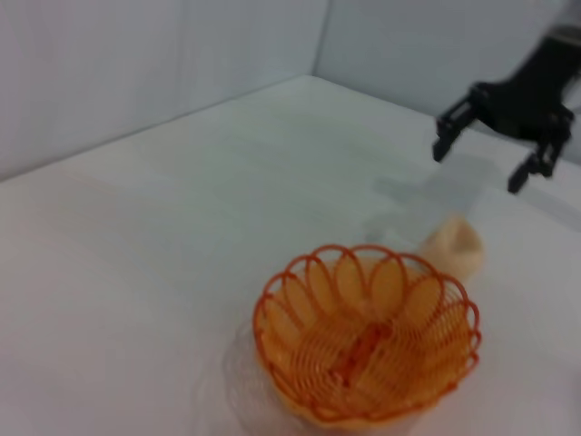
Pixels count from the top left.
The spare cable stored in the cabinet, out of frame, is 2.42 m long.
Between pixel (324, 283) and the basket at pixel (368, 350), what's the distance? In cm, please. 5.2 cm.
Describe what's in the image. An orange basket with a looped rim sits on a white surface with a small red object inside, a cream-coloured item behind it and a dark gripper at the upper right.
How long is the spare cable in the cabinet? The spare cable is 2.42 m long.
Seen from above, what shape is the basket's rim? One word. Round
Is it the case that pixel (378, 87) is closer to the camera than the basket at pixel (368, 350)? No.
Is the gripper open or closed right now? The gripper is open.
What's the spatial distance between pixel (378, 87) and pixel (196, 320)? In cm, please. 64.9 cm.
